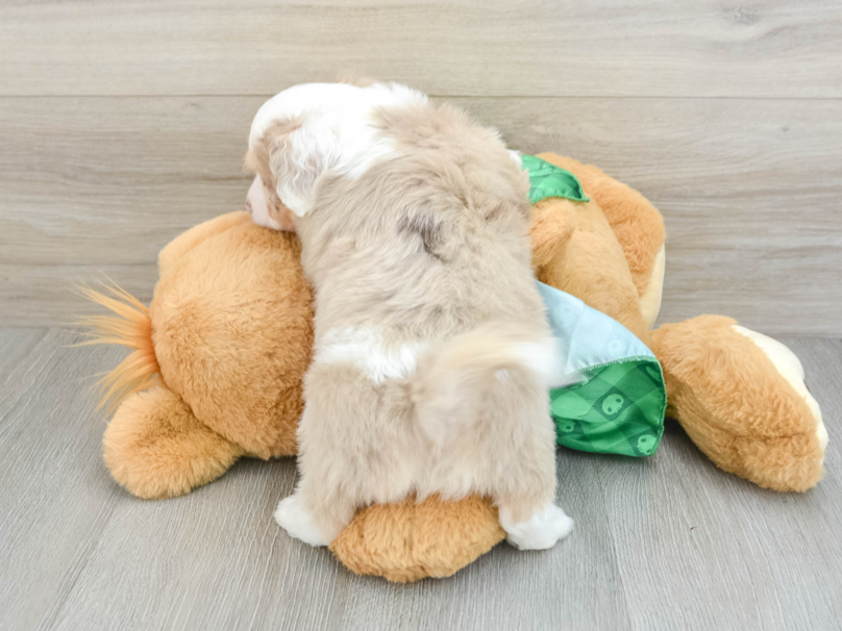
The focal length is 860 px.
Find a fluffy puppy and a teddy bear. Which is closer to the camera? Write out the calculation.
Fluffy puppy: at (412, 308), depth ≈ 43.4 cm
Teddy bear: at (266, 351), depth ≈ 51.2 cm
Compare the depths: 43.4 < 51.2
Answer: fluffy puppy
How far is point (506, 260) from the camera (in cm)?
45.8
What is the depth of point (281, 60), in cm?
58.4
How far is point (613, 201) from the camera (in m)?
0.57
